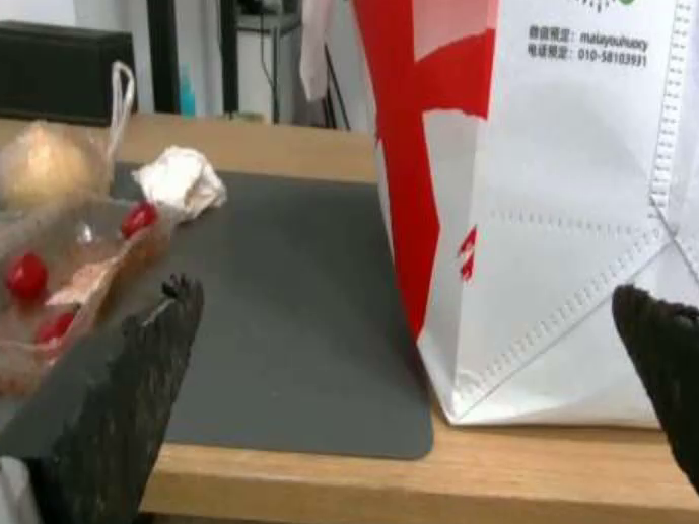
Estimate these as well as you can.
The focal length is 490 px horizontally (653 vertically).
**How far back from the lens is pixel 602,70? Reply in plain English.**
Pixel 602,70 appears at a camera distance of 23.8 centimeters.

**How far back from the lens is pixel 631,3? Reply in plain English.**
Pixel 631,3 appears at a camera distance of 23.2 centimeters.

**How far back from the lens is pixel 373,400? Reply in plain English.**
Pixel 373,400 appears at a camera distance of 29.8 centimeters.

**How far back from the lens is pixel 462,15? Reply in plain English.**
Pixel 462,15 appears at a camera distance of 24.8 centimeters.

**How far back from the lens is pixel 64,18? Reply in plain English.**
Pixel 64,18 appears at a camera distance of 85.5 centimeters.

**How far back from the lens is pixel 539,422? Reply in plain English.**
Pixel 539,422 appears at a camera distance of 28.2 centimeters.

